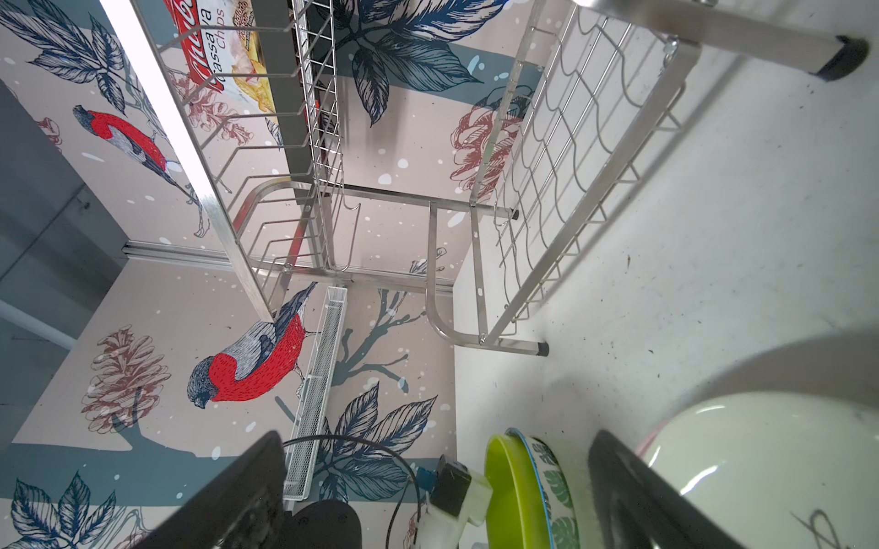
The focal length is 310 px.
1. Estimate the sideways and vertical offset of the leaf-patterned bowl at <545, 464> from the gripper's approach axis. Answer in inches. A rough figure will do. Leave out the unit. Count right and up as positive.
(3, -5)
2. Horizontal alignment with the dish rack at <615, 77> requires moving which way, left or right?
right
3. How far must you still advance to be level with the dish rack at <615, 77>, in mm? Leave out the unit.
299
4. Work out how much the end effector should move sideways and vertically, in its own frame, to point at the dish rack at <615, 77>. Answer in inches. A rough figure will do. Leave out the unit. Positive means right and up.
(7, 4)
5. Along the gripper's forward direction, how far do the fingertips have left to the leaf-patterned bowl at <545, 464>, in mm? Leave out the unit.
78
